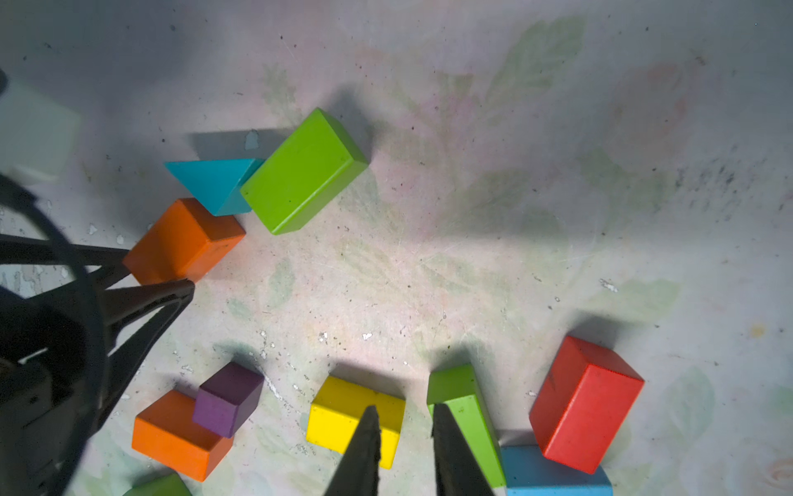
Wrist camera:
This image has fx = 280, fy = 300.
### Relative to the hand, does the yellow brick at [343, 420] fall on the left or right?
left

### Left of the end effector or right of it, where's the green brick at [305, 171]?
left

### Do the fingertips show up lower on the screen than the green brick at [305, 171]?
yes

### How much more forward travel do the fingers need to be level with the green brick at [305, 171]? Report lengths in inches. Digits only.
3.2

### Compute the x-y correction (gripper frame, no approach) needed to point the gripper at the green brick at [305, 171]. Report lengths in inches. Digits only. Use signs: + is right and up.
-1.9, 2.3

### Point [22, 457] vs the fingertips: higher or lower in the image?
lower

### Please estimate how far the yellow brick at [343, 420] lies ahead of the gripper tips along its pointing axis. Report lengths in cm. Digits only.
4.9

